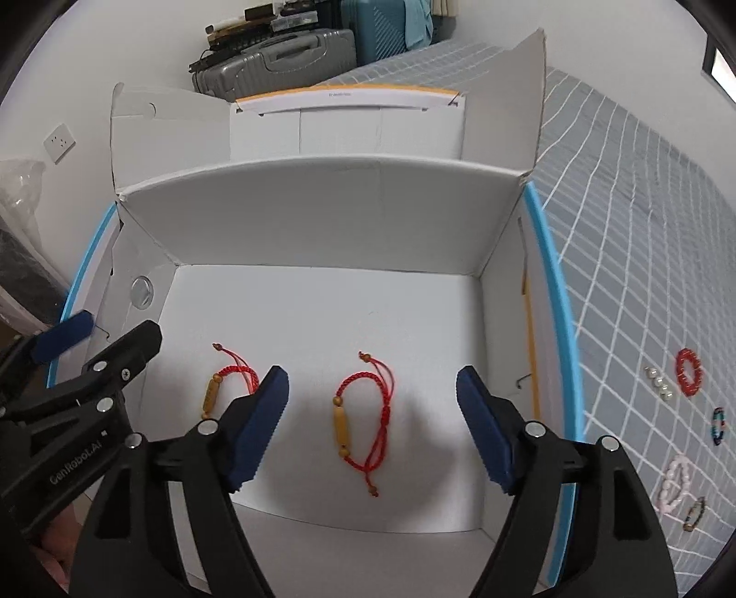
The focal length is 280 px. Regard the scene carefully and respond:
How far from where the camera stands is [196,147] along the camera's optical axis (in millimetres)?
268

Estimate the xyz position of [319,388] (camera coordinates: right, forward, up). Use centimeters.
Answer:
(-4.4, 21.0, -6.9)

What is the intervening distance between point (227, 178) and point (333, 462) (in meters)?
0.218

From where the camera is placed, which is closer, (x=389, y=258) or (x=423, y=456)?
(x=423, y=456)

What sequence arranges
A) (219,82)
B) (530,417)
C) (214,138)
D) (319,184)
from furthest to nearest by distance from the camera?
1. (219,82)
2. (214,138)
3. (319,184)
4. (530,417)

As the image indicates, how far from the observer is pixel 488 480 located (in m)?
0.168

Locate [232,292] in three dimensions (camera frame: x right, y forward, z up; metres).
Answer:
(-0.139, 0.250, 0.007)

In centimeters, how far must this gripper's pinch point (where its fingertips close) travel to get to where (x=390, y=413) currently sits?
8.6

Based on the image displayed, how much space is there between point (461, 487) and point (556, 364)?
0.130 metres

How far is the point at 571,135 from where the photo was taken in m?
0.459

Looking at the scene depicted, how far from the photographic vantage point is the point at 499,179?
15.1 cm

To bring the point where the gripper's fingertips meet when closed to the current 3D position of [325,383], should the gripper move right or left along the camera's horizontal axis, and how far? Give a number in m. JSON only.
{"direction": "left", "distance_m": 0.040}

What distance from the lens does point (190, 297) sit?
0.818 feet

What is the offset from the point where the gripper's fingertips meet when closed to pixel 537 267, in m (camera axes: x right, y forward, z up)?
(0.085, 0.004, 0.054)

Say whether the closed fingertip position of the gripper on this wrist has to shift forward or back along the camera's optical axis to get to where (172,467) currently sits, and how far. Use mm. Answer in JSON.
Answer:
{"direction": "back", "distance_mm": 75}

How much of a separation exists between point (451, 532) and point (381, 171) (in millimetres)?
261

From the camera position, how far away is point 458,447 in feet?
0.609

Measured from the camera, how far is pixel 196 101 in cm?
23.9

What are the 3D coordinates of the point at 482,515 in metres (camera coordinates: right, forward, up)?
(0.080, 0.157, -0.164)

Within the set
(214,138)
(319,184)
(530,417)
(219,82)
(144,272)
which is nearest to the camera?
(530,417)

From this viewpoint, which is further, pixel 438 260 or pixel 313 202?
pixel 438 260

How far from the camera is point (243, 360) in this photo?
219 mm

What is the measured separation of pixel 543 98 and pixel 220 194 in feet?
0.765

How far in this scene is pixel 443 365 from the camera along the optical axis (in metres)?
0.215

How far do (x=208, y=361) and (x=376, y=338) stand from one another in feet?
0.504

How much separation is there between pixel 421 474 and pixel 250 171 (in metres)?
0.244

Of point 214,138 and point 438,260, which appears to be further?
point 214,138
